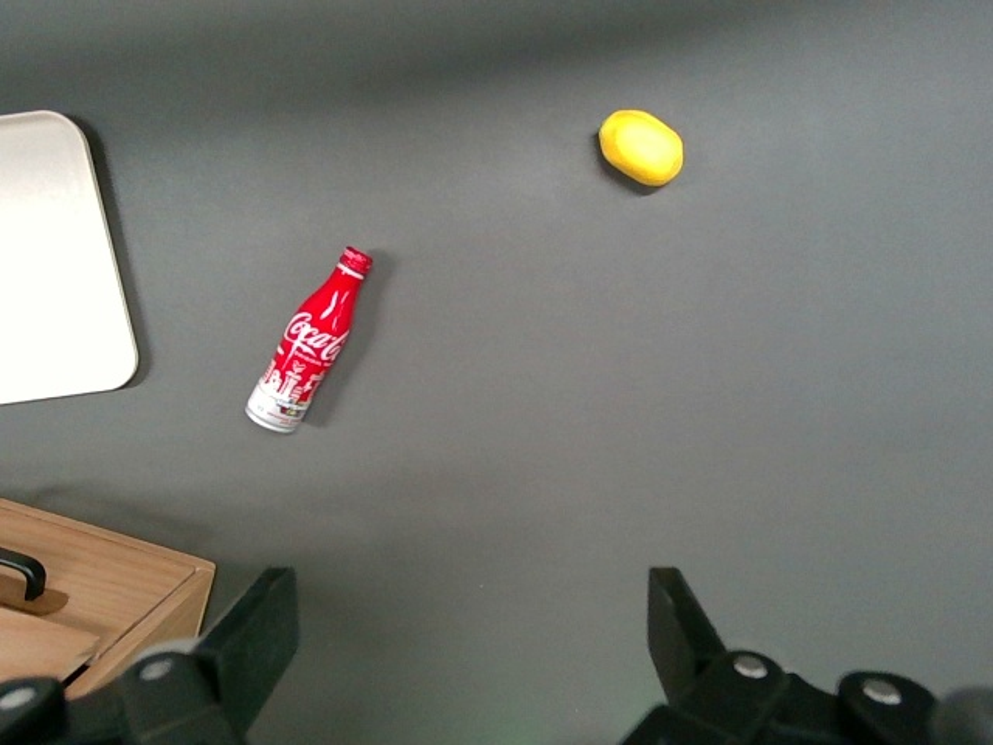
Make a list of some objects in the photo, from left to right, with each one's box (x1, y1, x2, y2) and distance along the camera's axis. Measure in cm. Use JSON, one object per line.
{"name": "wooden box", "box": [0, 500, 214, 697], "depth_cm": 54.4}
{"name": "white tray", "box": [0, 112, 138, 404], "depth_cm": 59.8}
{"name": "red coca-cola bottle", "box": [245, 247, 372, 433], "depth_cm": 56.2}
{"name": "yellow lemon", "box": [599, 110, 683, 186], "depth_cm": 54.0}

